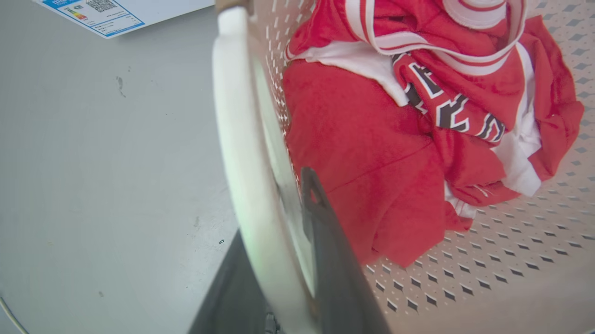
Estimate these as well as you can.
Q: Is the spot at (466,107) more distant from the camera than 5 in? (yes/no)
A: yes
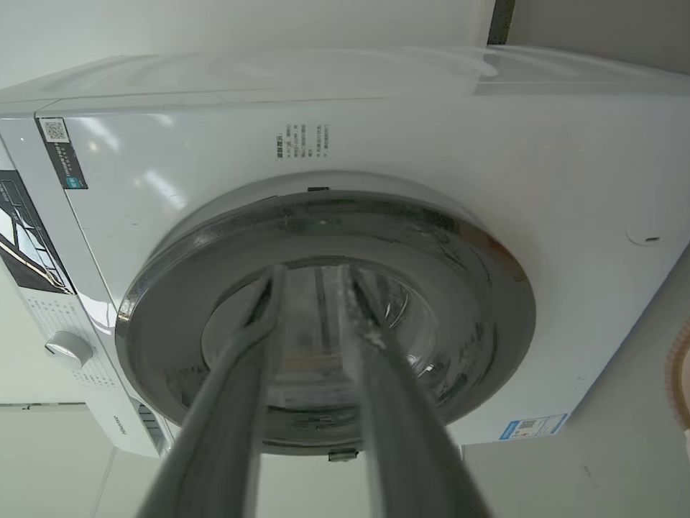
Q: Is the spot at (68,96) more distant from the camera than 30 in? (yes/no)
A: no
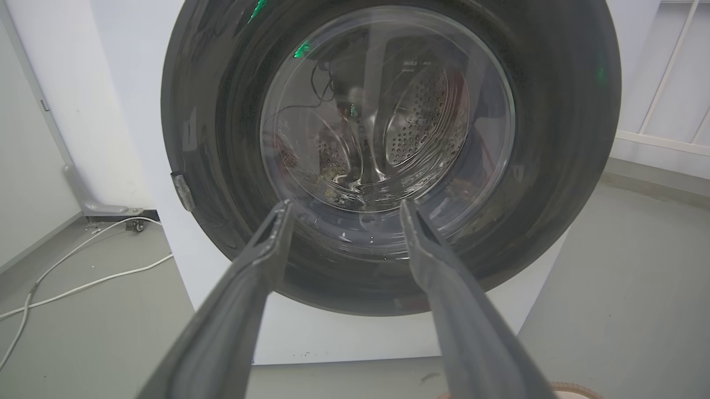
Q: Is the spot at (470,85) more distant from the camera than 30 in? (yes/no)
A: no
